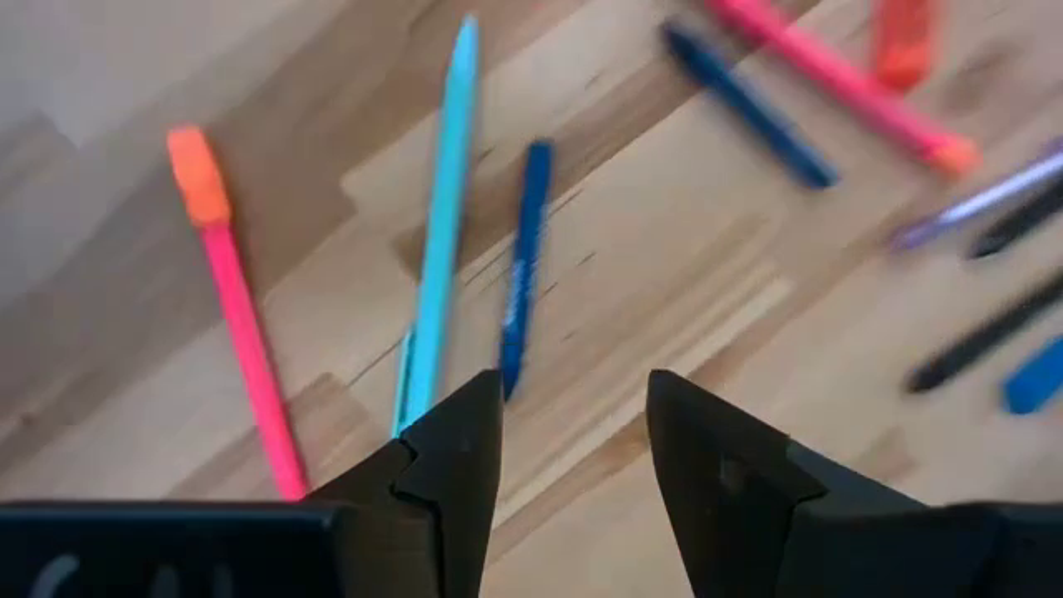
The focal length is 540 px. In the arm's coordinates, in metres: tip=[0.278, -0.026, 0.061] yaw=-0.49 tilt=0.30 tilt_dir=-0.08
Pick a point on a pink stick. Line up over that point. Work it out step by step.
Pink stick: pixel (244, 316)
Where the gripper would land: (505, 313)
Offset right in the picture ≈ -0.078 m
Offset up in the picture ≈ 0.005 m
Picture right, in the arm's axes = (cos(yaw), sin(yaw)) = (cos(-0.49), sin(-0.49)) = (0.882, -0.471)
Picture up, in the arm's axes = (-sin(yaw), cos(yaw)) = (0.471, 0.882)
Move = offset right * picture right + offset up * picture up = -0.078 * (0.882, -0.471) + 0.005 * (0.471, 0.882) = (-0.066, 0.041) m
Goal = tip + move = (0.278, -0.026) + (-0.066, 0.041) = (0.212, 0.015) m
Distance to move = sqrt((-0.066)^2 + 0.041^2) = 0.078 m
Already lined up (within 0.02 m)? 0.078 >= 0.02, so no
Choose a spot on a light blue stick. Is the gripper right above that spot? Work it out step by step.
Light blue stick: pixel (435, 249)
Where the gripper would land: (505, 313)
Offset right in the picture ≈ -0.022 m
Offset up in the picture ≈ 0.021 m
Picture right, in the arm's axes = (cos(yaw), sin(yaw)) = (cos(-0.49), sin(-0.49)) = (0.882, -0.471)
Picture up, in the arm's axes = (-sin(yaw), cos(yaw)) = (0.471, 0.882)
Move = offset right * picture right + offset up * picture up = -0.022 * (0.882, -0.471) + 0.021 * (0.471, 0.882) = (-0.010, 0.029) m
Goal = tip + move = (0.278, -0.026) + (-0.010, 0.029) = (0.268, 0.003) m
Distance to move = sqrt((-0.010)^2 + 0.029^2) = 0.031 m
Lined up (within 0.02 m)? 0.031 >= 0.02, so no
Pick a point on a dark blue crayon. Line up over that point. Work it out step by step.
Dark blue crayon: pixel (524, 264)
Where the gripper would land: (505, 313)
Offset right in the picture ≈ 0.006 m
Offset up in the picture ≈ 0.016 m
Picture right, in the arm's axes = (cos(yaw), sin(yaw)) = (cos(-0.49), sin(-0.49)) = (0.882, -0.471)
Picture up, in the arm's axes = (-sin(yaw), cos(yaw)) = (0.471, 0.882)
Move = offset right * picture right + offset up * picture up = 0.006 * (0.882, -0.471) + 0.016 * (0.471, 0.882) = (0.013, 0.011) m
Goal = tip + move = (0.278, -0.026) + (0.013, 0.011) = (0.291, -0.015) m
Distance to move = sqrt(0.013^2 + 0.011^2) = 0.017 m
Already lined up (within 0.02 m)? 0.017 < 0.02, so yes
